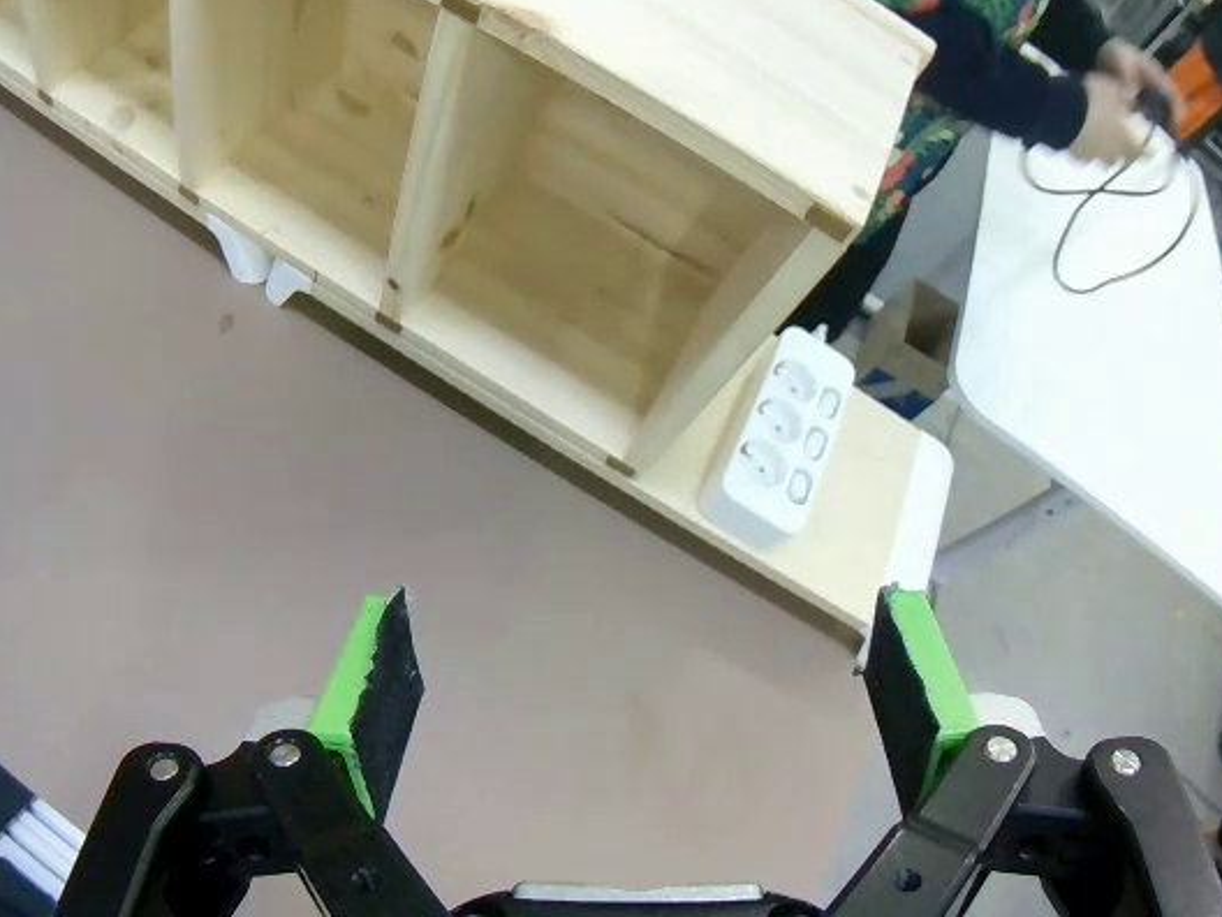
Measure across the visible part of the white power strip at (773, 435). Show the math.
True span ≈ 7.2 cm
Opposite edges: (742, 419), (826, 463)
Span in the image = √((826 − 742)² + (463 − 419)²) = 95 px
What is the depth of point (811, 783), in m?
0.57
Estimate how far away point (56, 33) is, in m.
0.51
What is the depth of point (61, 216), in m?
0.57
